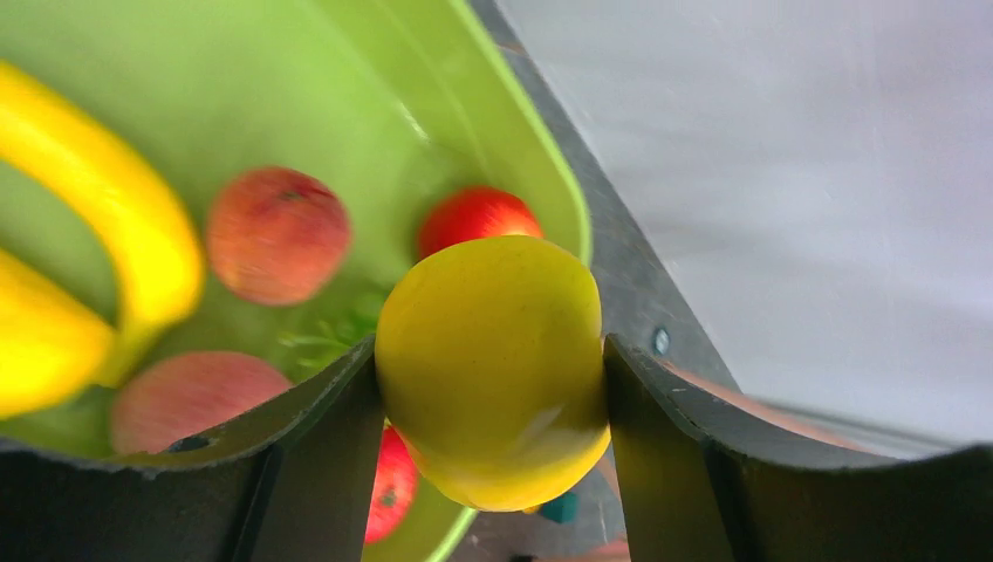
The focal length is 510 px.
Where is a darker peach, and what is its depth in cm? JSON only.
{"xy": [279, 234], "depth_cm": 22.3}
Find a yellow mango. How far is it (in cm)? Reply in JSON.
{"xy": [492, 353], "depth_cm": 11.5}
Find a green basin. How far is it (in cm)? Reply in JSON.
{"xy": [353, 70], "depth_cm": 29.6}
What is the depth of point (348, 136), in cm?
30.2
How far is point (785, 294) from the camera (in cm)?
60.6
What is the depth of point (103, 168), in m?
0.194
